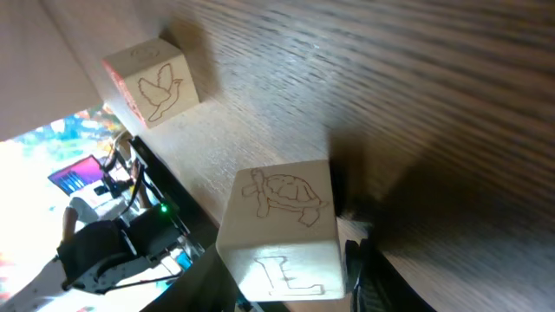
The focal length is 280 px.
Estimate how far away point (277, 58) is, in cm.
8.1
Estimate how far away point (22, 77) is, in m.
0.65
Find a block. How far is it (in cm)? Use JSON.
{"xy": [278, 248], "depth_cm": 7.0}
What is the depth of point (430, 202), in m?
0.07
